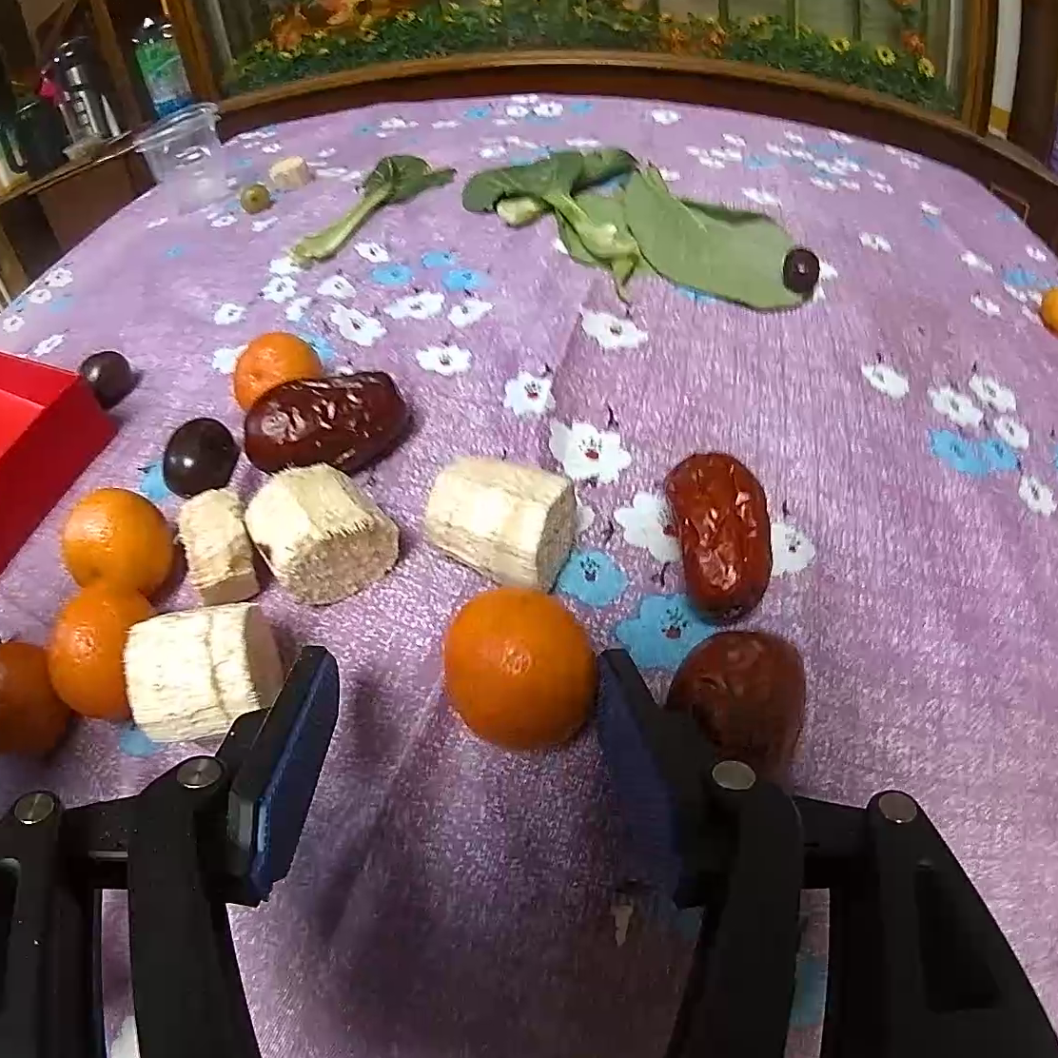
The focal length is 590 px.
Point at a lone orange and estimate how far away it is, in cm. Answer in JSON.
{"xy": [521, 667], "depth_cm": 10.6}
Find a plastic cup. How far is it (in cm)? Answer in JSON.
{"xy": [185, 158], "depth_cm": 38.3}
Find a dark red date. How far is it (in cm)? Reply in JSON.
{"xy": [741, 693], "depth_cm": 9.8}
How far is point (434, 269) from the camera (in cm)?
26.4
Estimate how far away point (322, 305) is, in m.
0.256
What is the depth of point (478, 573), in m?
0.152
